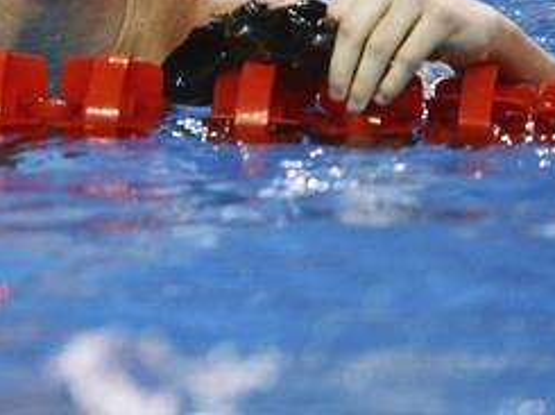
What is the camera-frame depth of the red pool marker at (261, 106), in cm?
829.7
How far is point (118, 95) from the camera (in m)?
8.289
